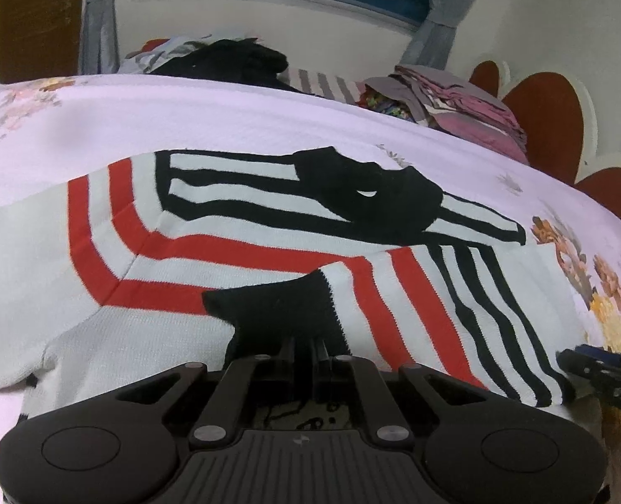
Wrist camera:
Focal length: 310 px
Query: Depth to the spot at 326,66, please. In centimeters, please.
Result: Around 153.5 centimeters.
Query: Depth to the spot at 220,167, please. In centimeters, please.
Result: Around 24.8 centimeters.
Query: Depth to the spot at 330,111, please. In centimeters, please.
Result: Around 38.6 centimeters.
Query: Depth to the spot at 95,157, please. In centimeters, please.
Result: Around 23.4 centimeters.
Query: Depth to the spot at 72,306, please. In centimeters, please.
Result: Around 13.7 centimeters.
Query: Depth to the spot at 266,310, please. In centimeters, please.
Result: Around 16.3 centimeters.
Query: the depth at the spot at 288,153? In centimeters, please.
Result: Around 29.7 centimeters.
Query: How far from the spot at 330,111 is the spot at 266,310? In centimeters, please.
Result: Around 31.7 centimeters.
